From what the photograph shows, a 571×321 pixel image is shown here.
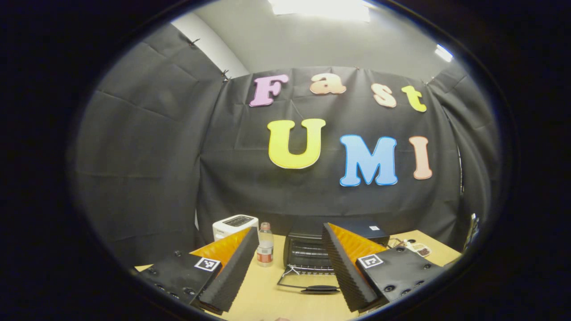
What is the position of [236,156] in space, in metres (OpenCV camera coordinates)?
(-0.313, -0.058, 0.860)

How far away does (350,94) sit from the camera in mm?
800

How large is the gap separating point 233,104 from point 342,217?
119.1 centimetres

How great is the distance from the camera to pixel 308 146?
0.79m

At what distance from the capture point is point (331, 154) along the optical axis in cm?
75.9

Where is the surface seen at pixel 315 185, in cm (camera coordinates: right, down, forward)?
(16.1, 12.9, 75.5)

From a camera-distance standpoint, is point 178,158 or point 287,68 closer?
point 178,158

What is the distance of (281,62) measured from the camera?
6.195ft

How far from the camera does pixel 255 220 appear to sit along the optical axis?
624 mm

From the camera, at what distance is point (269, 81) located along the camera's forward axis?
101.3 centimetres

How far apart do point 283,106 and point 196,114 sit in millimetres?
636

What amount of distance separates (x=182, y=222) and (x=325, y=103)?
1260 mm

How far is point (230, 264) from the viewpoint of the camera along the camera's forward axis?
67 mm

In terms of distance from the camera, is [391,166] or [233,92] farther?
[233,92]

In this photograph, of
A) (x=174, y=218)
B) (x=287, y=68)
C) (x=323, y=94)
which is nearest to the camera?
(x=174, y=218)

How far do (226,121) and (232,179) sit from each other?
0.49 metres

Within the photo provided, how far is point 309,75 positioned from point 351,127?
2.052 feet

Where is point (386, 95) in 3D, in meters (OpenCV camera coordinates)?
(0.743, -0.574, 0.734)

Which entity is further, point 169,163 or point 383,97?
point 383,97

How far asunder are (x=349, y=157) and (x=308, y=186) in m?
0.29

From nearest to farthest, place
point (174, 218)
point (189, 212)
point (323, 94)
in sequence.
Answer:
point (174, 218)
point (189, 212)
point (323, 94)

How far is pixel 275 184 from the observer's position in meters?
0.80

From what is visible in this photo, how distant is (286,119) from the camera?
0.88 m
